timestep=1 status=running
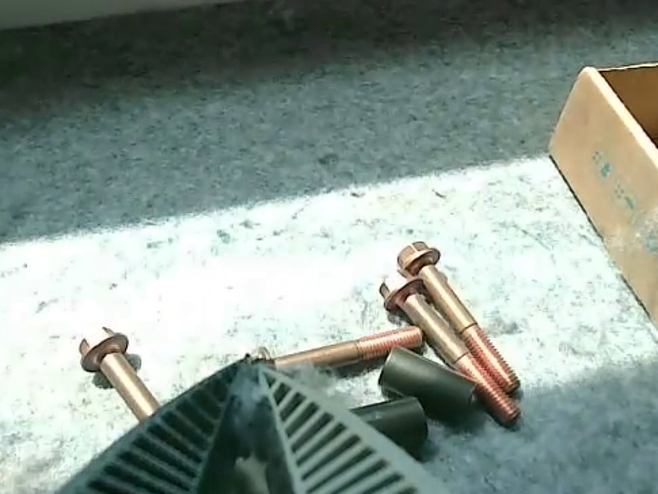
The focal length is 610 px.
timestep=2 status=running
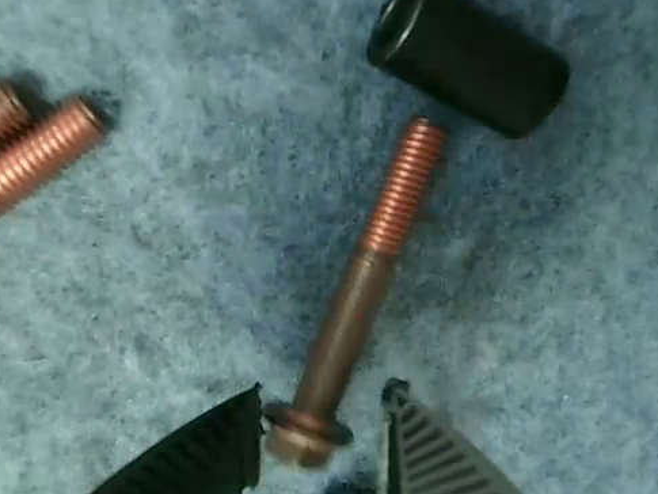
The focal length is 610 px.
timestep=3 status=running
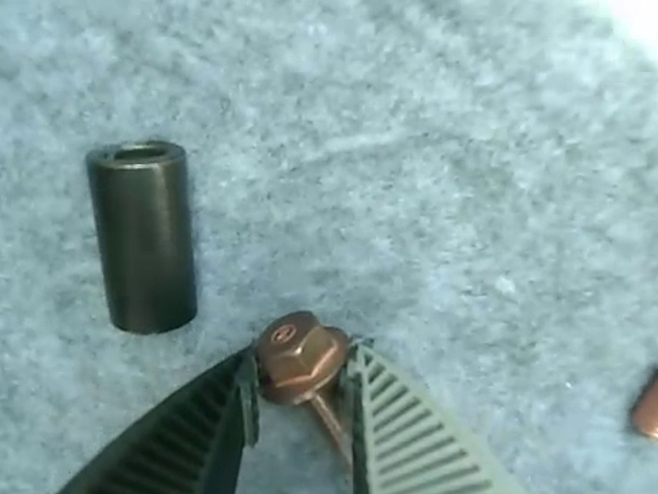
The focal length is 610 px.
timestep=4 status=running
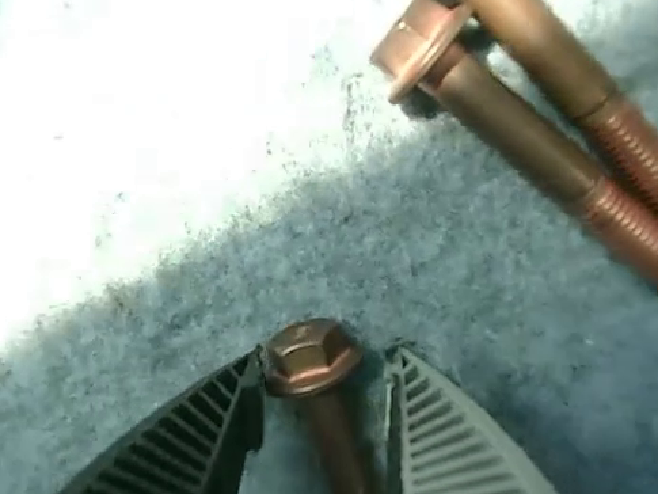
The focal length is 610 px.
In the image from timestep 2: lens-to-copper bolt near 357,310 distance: 125 mm
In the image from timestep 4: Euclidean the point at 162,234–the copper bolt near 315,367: 45 mm
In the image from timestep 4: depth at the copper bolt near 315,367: 115 mm
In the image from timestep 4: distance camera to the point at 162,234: 130 mm
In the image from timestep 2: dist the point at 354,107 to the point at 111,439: 91 mm
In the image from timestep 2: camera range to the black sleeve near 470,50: 107 mm
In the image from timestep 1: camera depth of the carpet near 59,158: 324 mm
